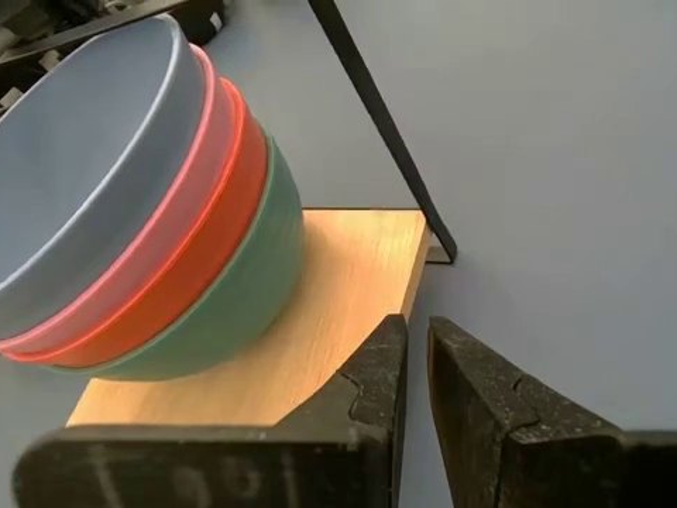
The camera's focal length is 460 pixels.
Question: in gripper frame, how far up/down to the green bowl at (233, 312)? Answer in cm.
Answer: Down by 2.7 cm.

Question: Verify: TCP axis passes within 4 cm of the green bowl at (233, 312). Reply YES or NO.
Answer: NO.

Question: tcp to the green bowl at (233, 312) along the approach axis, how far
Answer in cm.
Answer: Around 6.3 cm.

